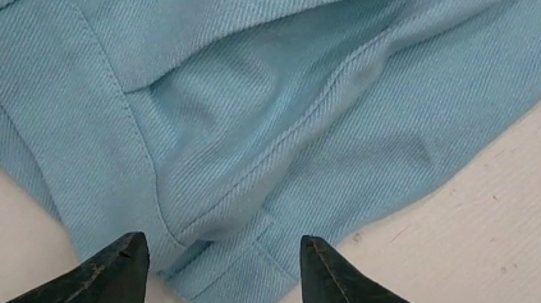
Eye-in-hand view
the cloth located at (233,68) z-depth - 17.3 cm
